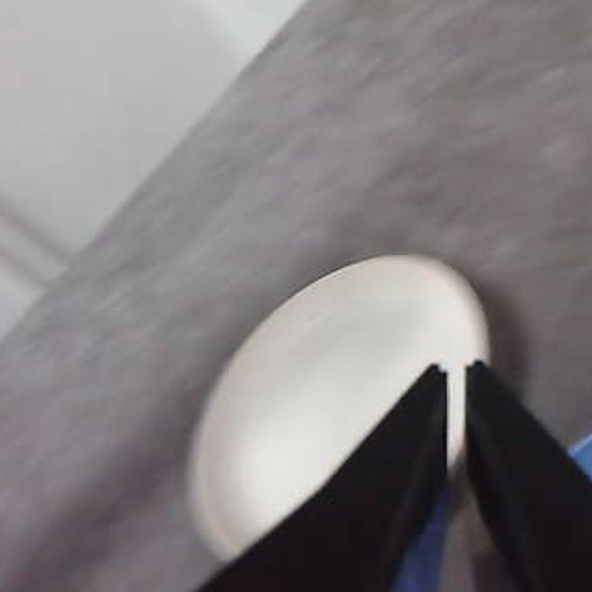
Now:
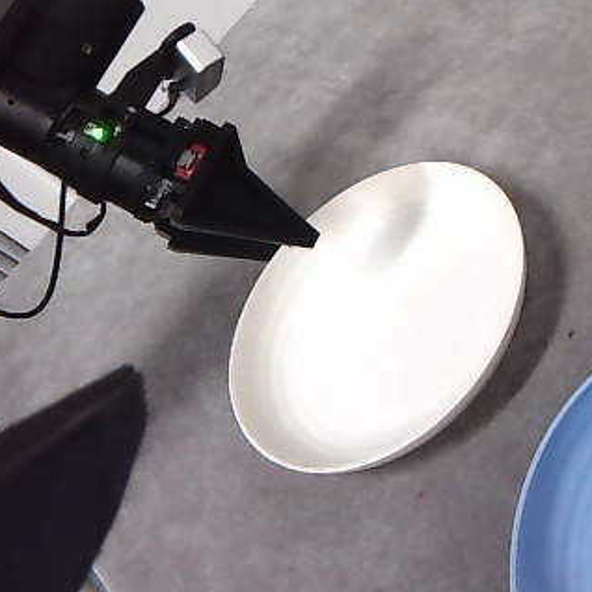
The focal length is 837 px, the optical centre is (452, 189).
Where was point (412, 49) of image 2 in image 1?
[370, 148]
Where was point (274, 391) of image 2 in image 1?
[240, 495]
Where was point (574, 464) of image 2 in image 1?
hidden
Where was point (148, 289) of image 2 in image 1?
[106, 393]
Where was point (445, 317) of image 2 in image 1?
hidden
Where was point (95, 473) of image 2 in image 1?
on the gripper
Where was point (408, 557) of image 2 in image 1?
out of view
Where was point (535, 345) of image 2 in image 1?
hidden
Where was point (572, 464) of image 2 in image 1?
hidden
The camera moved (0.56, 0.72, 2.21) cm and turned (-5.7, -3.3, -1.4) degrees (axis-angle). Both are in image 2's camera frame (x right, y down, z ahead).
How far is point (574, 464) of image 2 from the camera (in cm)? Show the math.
Match in image 1: hidden, so can't triangulate
Depth by eye ≈ 36.9 cm
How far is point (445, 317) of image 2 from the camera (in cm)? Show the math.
Match in image 1: hidden, so can't triangulate
Depth by eye ≈ 46.4 cm
